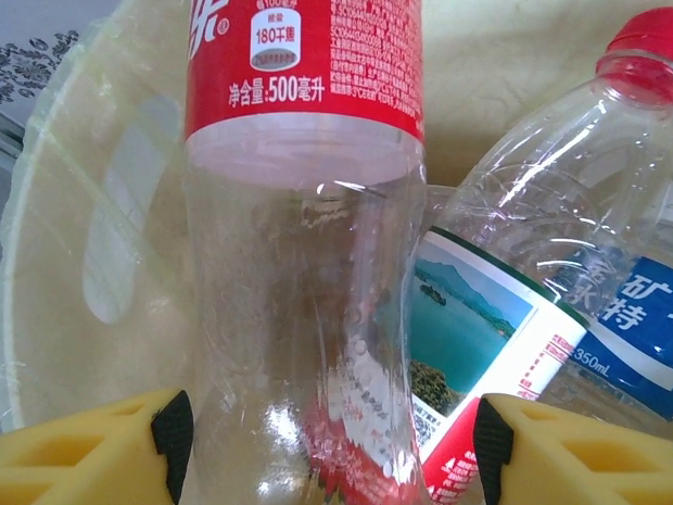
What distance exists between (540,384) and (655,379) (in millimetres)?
49

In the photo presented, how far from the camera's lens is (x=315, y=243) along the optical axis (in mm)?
104

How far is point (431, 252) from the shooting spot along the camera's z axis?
0.142m

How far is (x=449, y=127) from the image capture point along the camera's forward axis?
26.8 centimetres

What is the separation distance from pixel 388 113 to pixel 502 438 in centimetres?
7.4

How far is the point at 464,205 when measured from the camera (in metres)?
0.150

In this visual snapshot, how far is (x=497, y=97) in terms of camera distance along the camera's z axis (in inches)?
9.18

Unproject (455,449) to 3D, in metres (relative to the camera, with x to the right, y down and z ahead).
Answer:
(0.036, 0.059, 0.128)

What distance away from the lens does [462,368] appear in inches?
5.06

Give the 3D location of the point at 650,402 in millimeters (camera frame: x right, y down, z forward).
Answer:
(109, 52, 148)

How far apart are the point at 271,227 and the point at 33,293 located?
0.236ft

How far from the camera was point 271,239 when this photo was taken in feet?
0.341

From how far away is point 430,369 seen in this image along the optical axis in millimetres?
132

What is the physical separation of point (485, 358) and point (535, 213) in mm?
52

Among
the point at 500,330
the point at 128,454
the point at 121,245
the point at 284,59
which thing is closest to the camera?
the point at 128,454

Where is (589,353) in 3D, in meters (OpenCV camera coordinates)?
(0.092, 0.037, 0.154)

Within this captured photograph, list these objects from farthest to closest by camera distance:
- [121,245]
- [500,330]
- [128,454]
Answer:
[121,245], [500,330], [128,454]

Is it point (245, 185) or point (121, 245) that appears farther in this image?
point (121, 245)

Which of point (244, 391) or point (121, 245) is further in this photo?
point (121, 245)

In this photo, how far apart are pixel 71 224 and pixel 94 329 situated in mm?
34

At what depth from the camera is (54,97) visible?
0.406 feet

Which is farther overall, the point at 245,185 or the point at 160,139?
the point at 160,139

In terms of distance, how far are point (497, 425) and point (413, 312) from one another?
58 mm
